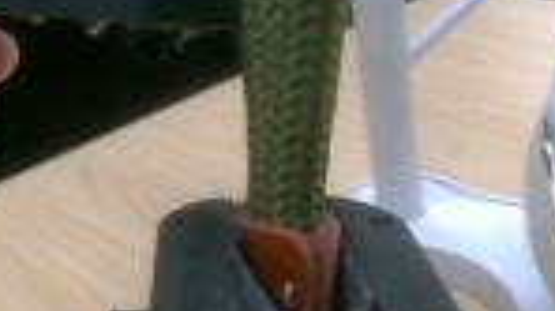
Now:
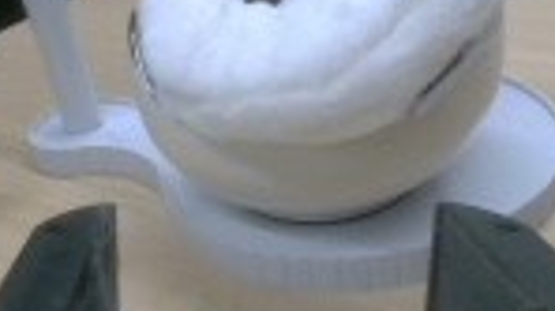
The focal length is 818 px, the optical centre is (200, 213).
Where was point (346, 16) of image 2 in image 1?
out of view
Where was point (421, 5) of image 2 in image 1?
out of view
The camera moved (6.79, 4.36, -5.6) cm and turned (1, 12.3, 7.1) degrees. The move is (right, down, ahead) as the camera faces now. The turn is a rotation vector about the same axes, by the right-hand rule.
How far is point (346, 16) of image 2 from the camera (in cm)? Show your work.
Match in image 1: out of view, so can't triangulate
Depth ≈ 21.7 cm
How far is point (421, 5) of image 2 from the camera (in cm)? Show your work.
Match in image 1: out of view, so can't triangulate
Depth ≈ 20.8 cm
